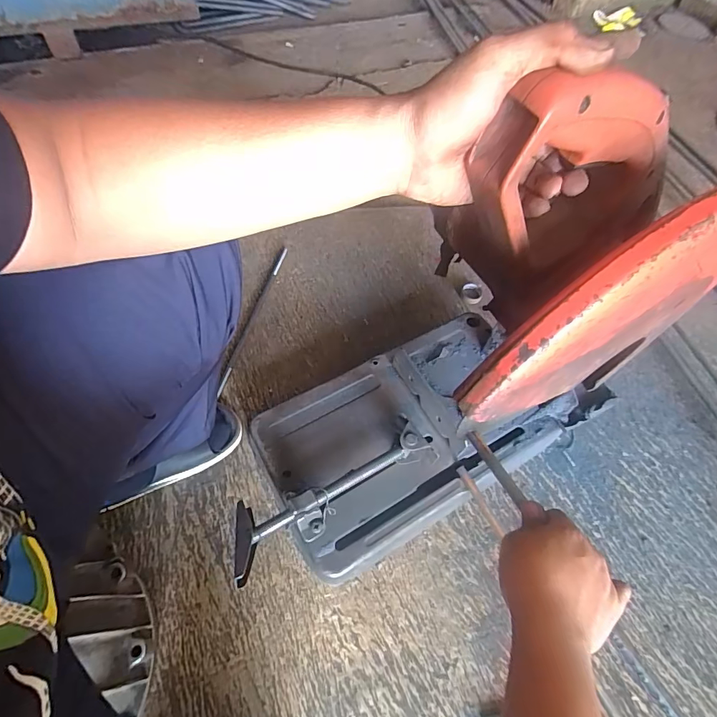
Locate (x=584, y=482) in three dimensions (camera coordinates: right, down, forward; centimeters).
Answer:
(36.3, 19.9, 68.7)

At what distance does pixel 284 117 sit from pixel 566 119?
154 millimetres

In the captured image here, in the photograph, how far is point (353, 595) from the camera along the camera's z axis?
58.9 centimetres

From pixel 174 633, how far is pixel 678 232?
68.0 centimetres

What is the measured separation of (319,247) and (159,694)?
758 millimetres

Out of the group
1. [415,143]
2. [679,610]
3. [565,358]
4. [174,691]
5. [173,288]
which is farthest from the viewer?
[679,610]

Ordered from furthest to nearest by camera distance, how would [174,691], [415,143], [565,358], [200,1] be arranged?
1. [200,1]
2. [174,691]
3. [565,358]
4. [415,143]

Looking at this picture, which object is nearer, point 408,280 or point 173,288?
point 173,288

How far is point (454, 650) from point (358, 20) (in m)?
1.78

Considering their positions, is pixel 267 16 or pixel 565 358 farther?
pixel 267 16

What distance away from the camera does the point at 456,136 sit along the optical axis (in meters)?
0.23

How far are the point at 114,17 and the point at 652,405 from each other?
1.58 metres

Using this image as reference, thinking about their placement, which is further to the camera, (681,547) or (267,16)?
(267,16)

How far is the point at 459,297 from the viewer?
0.85 metres

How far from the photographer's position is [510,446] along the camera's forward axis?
0.64 meters

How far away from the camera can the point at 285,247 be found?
0.89 meters

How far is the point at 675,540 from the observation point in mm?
648

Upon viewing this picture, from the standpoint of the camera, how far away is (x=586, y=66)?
0.21m

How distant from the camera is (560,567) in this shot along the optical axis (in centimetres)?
31.6

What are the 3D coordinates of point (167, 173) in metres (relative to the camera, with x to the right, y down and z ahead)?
(-0.115, -0.112, 0.259)

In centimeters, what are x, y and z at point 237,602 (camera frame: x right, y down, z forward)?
(-16.4, 32.9, 58.0)

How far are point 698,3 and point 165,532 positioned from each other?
2134mm

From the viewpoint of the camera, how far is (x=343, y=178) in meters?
0.26
